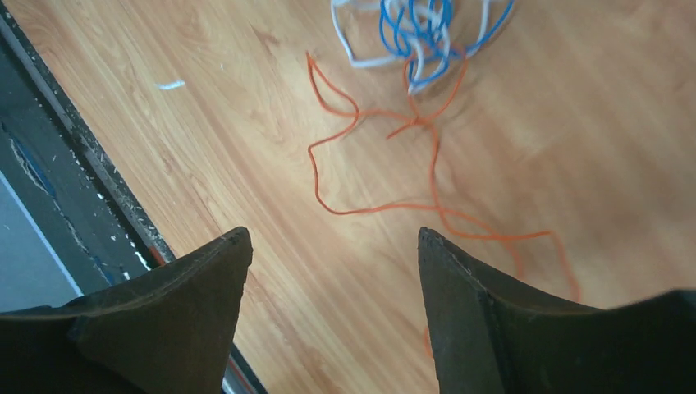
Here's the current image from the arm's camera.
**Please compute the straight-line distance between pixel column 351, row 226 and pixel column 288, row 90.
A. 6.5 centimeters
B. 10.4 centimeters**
B

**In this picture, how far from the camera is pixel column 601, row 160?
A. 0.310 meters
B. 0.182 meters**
B

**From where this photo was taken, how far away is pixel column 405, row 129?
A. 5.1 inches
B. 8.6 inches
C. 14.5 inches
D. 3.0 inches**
B

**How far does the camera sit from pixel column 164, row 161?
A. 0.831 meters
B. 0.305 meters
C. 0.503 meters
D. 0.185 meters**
B

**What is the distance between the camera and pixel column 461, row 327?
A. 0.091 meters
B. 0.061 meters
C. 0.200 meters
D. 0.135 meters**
A

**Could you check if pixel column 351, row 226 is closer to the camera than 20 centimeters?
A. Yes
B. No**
B

